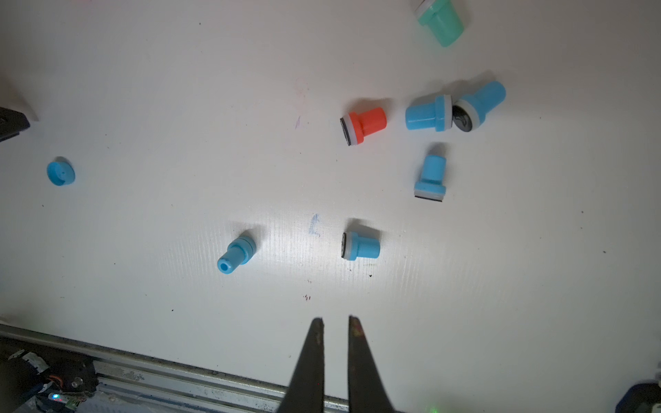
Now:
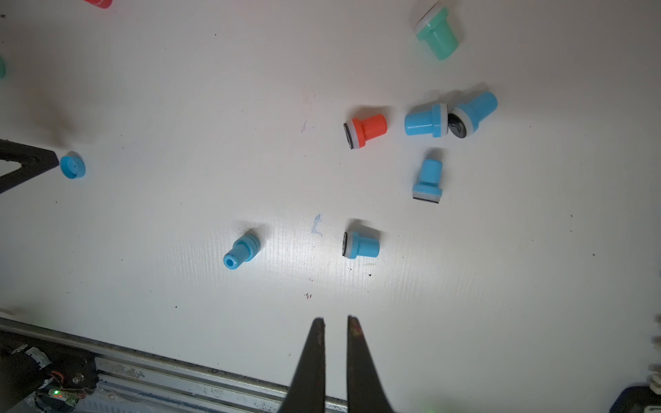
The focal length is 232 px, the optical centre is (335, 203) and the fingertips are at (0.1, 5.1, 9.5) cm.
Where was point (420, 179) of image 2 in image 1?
[422, 176]
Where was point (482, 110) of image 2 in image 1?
[489, 101]
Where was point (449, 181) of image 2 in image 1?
[453, 178]
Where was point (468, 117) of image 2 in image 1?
[473, 108]
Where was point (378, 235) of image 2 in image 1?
[378, 235]
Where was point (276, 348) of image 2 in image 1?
[275, 350]
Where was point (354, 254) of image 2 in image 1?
[353, 255]
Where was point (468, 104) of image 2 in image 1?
[474, 94]
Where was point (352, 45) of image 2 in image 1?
[348, 33]
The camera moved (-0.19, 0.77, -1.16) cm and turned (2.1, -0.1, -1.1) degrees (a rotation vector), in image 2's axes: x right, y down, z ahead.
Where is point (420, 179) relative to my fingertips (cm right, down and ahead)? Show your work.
Match in image 1: (422, 176)
Lens distortion: small
Corrected for the turn = (422, 176) rotated by (-2.1, 0.1, 1.1) degrees = (423, 186)
Disparity in y = 186 − 179 = 7 px, too small to triangulate
Estimated depth ≈ 21.3 cm
Right of the camera ≈ 7.8 cm
Down from the camera ≈ -2.0 cm
From the fingertips = (right, down, depth) − fingertips = (7.8, -2.0, 21.3) − (0.1, 5.1, 9.5) = (7.7, -7.1, 11.8) cm
Is that point where the fingertips would close? no
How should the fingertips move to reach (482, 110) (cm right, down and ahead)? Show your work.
Match in image 1: (489, 101)
Lens distortion: small
Corrected for the turn = (489, 101) rotated by (-2.1, 0.1, 1.1) degrees = (489, 114)
Disparity in x = 489 − 482 = 7 px, too small to triangulate
Estimated depth ≈ 19.5 cm
Right of the camera ≈ 12.4 cm
Down from the camera ≈ -7.2 cm
From the fingertips = (right, down, depth) − fingertips = (12.4, -7.2, 19.5) − (0.1, 5.1, 9.5) = (12.3, -12.3, 10.0) cm
Is that point where the fingertips would close? no
